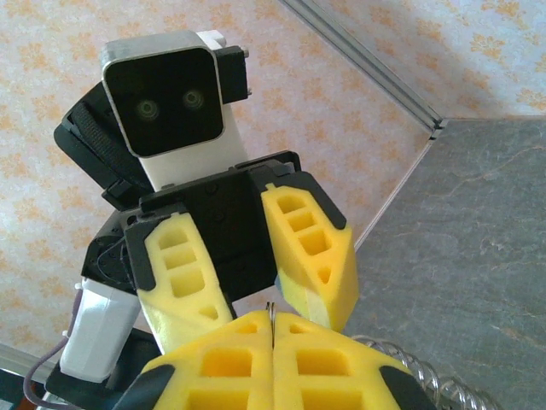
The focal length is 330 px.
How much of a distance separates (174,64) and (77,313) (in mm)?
293

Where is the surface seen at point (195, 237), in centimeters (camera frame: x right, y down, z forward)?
(-3.1, 1.3, 12.9)

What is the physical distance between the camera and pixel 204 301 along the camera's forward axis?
0.350 ft

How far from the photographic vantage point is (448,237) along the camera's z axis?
56.5 cm

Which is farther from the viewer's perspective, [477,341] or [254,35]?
[254,35]

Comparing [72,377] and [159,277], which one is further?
[72,377]

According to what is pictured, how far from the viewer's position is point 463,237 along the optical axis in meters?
0.539

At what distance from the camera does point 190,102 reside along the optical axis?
143mm

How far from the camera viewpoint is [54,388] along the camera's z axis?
365mm

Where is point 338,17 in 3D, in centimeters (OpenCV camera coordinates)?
(12.7, -38.0, 68.2)

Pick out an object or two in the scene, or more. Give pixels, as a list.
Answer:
- silvery wire coil (421, 367)

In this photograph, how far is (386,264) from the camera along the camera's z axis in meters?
0.661

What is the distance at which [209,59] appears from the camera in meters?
0.134

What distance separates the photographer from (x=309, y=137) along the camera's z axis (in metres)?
0.782

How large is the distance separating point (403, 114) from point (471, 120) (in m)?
0.167

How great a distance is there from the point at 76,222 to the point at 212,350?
78.8 cm

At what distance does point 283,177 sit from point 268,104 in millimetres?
626

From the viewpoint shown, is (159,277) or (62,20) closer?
(159,277)
